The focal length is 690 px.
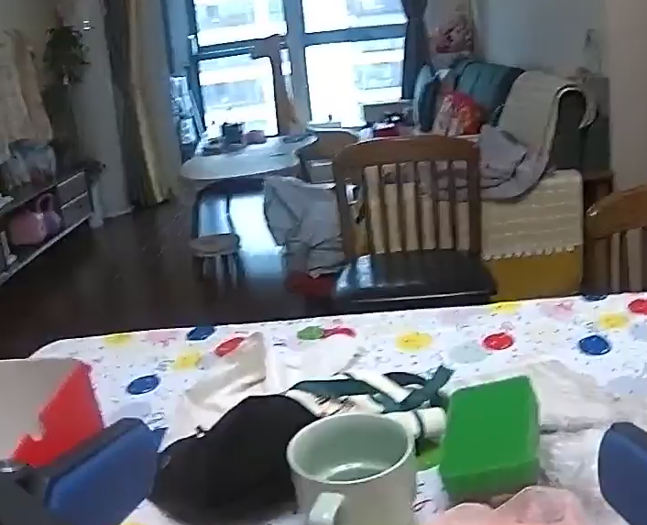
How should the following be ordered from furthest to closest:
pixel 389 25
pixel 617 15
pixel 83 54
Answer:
pixel 389 25 → pixel 83 54 → pixel 617 15

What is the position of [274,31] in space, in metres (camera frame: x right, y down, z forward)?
(-0.396, -1.772, 5.068)

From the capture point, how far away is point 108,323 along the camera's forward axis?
9.707 feet

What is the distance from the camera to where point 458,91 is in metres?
3.901

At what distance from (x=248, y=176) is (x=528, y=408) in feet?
9.870

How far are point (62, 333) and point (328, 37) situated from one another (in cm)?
321.4

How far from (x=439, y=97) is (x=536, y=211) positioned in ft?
7.612

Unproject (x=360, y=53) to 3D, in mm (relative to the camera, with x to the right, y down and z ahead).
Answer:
(269, -1604, 5098)

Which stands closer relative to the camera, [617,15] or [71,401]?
[71,401]

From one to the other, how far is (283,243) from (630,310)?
7.204ft

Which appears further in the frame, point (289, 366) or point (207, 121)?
point (207, 121)

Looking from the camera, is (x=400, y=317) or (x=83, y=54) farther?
(x=83, y=54)

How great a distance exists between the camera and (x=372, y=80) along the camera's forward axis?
5.152m

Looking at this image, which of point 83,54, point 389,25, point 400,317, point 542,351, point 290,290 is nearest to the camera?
point 542,351

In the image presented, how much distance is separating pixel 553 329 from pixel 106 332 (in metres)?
2.453

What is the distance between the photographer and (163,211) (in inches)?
190.73

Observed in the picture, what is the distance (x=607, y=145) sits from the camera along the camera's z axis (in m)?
2.148

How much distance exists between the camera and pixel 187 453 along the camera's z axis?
1.722 feet

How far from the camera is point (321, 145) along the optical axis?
4.678m

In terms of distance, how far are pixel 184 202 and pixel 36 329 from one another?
220.7 cm

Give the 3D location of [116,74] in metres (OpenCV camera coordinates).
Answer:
(-1.546, -1.383, 4.796)

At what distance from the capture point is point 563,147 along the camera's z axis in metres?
2.152

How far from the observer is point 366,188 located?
207.7 cm
